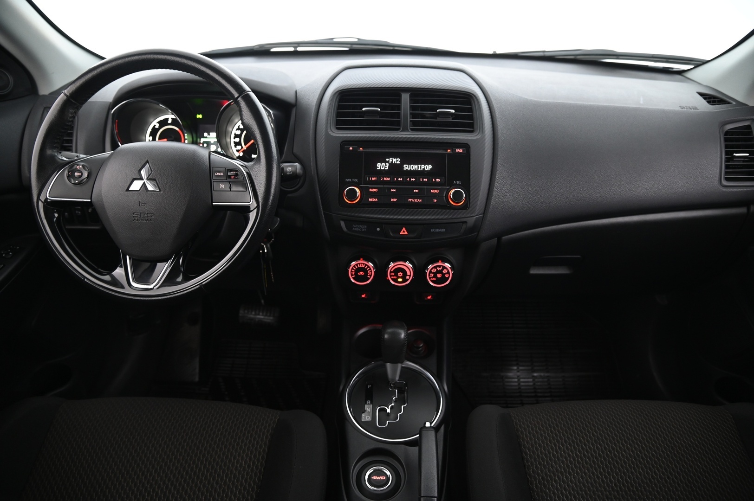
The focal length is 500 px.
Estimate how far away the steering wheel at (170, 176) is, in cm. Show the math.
Edge pixels: (152, 49), (152, 300)
Real size ≈ 37.6 cm
Apparent size = 300 - 49 = 251 px
Depth = focal length × real size / apparent size = 500 × 37.6 / 251 = 74.9 cm
